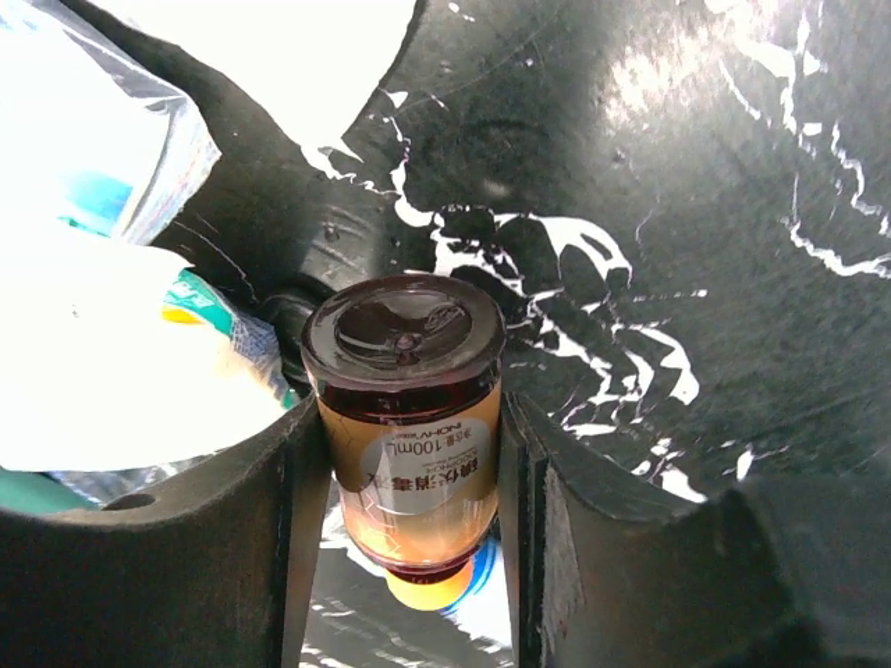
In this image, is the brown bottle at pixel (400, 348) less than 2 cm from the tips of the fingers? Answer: Nope
